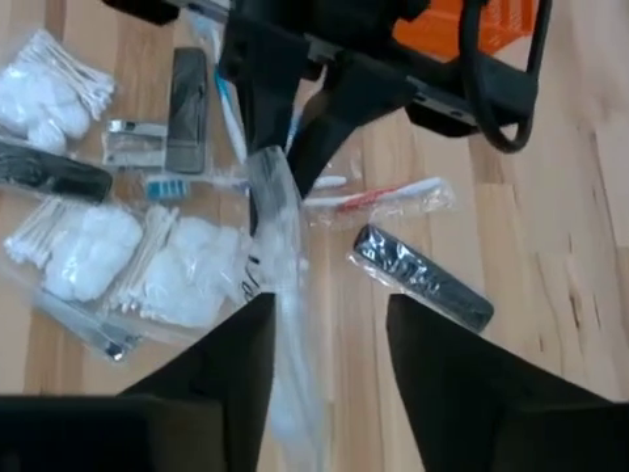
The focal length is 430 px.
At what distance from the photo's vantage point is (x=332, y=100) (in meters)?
0.163

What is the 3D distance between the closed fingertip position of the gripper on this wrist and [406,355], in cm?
2.4

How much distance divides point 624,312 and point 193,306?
0.365 m

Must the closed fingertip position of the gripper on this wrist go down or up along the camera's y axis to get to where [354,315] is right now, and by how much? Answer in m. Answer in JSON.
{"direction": "down", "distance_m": 0.043}

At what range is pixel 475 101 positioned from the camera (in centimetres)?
17.3

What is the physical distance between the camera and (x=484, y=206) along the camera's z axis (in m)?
0.381

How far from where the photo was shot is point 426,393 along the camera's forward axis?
0.083 metres

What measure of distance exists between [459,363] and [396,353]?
0.030m

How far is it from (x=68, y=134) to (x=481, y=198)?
1.129 ft

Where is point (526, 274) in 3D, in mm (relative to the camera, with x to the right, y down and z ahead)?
(180, 33, 373)

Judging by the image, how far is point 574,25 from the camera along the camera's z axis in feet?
1.462

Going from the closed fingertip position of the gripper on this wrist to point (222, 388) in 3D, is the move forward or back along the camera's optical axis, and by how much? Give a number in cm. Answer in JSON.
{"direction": "back", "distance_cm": 5.0}

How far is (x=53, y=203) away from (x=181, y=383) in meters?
0.297

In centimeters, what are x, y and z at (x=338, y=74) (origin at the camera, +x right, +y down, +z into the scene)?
(0.9, -6.2, 16.5)

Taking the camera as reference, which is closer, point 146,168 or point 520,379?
point 520,379

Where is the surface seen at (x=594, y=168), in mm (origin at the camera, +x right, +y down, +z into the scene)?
(261, -63, 410)

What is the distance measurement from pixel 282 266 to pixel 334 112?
63 millimetres

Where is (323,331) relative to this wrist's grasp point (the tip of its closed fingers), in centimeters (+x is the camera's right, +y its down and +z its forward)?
(0.1, 5.4, 22.1)

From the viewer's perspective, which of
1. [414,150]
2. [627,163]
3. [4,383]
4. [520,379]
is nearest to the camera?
[520,379]

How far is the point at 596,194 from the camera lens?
40.4 centimetres

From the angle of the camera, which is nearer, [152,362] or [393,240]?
[152,362]

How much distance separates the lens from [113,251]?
11.54 inches

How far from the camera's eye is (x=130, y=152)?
1.077 ft

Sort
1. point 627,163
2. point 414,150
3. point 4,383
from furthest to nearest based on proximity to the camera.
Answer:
point 627,163, point 414,150, point 4,383

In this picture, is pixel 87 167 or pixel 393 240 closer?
pixel 87 167

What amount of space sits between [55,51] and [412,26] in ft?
0.975

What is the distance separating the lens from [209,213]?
1.092 ft
